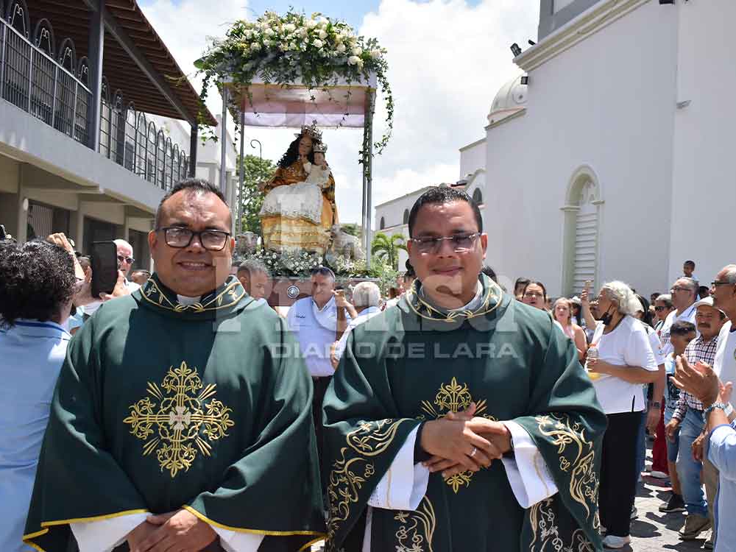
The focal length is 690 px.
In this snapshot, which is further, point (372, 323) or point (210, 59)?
point (210, 59)

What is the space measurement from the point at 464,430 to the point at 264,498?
2.24ft

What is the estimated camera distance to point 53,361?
258cm

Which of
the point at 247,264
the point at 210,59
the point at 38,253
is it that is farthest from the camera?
the point at 210,59

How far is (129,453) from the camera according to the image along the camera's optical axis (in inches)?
90.2

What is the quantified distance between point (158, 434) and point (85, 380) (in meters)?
0.31

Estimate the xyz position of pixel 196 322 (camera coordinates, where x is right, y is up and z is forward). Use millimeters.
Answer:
(-612, -167, 2451)

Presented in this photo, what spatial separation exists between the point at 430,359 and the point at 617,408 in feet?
10.2

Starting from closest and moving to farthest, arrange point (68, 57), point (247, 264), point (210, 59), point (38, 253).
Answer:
point (38, 253)
point (247, 264)
point (210, 59)
point (68, 57)

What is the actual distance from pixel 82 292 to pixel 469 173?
97.2ft

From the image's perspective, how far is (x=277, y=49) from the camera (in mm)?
8754

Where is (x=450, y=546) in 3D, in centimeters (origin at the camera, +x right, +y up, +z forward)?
(27, -89, 225)

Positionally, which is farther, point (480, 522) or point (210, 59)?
point (210, 59)

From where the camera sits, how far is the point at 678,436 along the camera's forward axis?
5919mm

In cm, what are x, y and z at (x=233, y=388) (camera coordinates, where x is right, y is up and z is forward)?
(-46, -38, 234)

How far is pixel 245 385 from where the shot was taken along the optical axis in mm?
2358

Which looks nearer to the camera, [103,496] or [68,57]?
[103,496]

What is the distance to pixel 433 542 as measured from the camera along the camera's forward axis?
2.27 m

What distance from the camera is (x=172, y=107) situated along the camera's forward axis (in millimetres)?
18280

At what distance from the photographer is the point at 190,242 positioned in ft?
7.96

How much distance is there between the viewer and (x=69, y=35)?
541 inches

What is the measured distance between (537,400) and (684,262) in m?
11.9

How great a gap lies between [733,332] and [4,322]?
3.90 metres
